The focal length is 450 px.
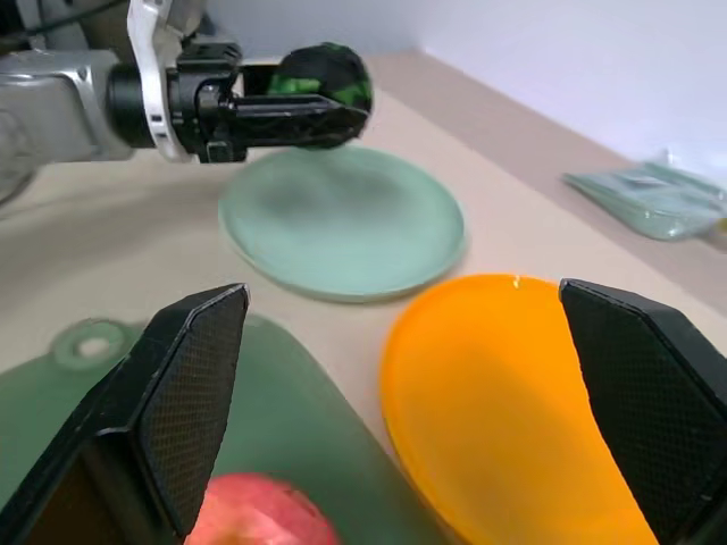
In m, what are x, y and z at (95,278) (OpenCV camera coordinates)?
(-0.184, 0.005, 0.312)

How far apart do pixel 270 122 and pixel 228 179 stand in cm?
17.9

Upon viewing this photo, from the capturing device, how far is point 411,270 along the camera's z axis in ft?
1.160

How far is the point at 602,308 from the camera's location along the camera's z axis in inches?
3.33

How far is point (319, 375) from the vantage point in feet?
0.916

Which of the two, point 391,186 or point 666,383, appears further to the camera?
point 391,186

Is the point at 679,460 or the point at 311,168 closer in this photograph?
the point at 679,460

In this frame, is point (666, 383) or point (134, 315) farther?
point (134, 315)

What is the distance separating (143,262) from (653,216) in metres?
0.481

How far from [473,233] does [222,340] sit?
35.4 centimetres

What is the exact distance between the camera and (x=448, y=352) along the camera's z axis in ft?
0.976

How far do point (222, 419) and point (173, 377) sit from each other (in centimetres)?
2.2

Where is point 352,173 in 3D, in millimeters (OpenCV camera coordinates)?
(-5, -99, 449)

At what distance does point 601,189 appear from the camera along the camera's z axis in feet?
1.610

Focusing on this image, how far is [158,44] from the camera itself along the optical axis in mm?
252

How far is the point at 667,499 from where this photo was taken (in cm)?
6.7

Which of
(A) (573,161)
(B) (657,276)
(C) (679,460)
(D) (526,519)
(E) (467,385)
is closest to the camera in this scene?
(C) (679,460)

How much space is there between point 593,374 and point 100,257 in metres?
0.340

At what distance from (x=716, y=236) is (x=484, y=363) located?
342mm

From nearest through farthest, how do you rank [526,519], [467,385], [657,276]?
[526,519]
[467,385]
[657,276]

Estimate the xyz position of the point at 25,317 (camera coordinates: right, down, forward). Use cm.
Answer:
(-21.3, 2.9, 28.3)

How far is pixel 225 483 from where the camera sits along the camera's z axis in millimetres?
157

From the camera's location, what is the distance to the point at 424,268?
1.170ft
